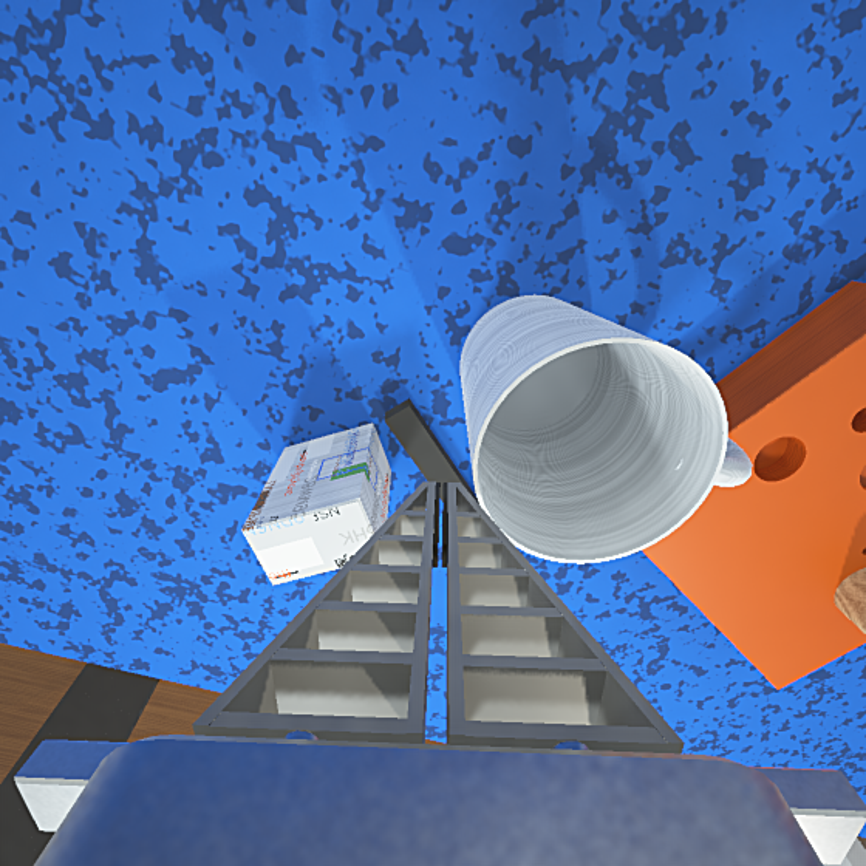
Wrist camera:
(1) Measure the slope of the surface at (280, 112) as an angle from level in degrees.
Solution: 0 degrees.
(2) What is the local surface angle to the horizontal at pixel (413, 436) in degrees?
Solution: 0 degrees.
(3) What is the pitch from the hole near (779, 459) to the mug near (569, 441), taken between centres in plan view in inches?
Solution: 4.5 inches.
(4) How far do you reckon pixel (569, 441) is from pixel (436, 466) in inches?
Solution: 2.5 inches.
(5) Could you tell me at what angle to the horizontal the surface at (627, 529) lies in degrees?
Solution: 87 degrees.
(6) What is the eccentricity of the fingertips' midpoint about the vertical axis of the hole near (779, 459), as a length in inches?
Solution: 6.2 inches.
